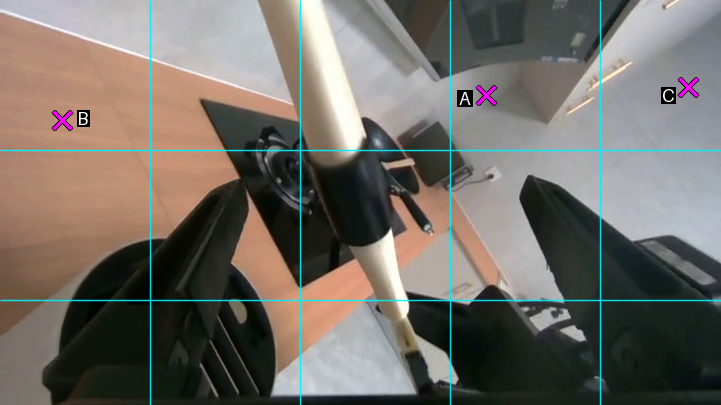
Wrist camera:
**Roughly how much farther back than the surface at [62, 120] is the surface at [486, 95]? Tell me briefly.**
How much farther the surface at [486, 95] is than the surface at [62, 120] from the camera: 1.42m.

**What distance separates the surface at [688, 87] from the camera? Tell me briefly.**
The estimated depth of the surface at [688, 87] from the camera is 1.65m.

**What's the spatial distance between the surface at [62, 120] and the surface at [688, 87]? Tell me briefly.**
Measured point to point, the surface at [62, 120] and the surface at [688, 87] are 2.24m apart.

